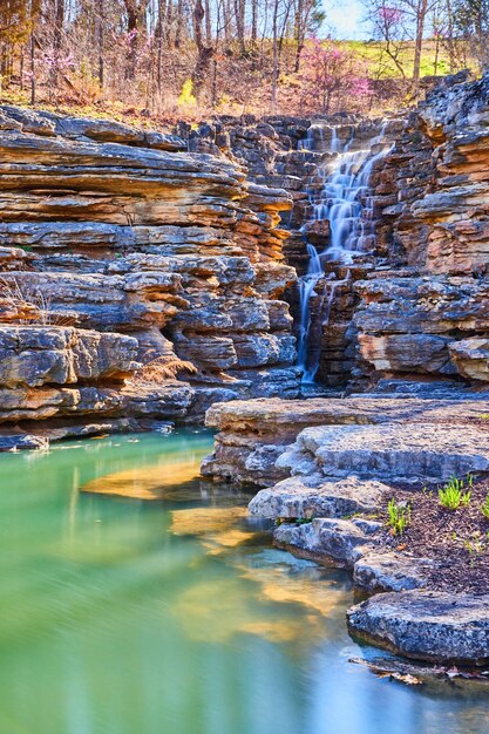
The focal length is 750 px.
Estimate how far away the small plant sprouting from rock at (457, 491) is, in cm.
635.9
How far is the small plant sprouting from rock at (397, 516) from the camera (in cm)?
614.5
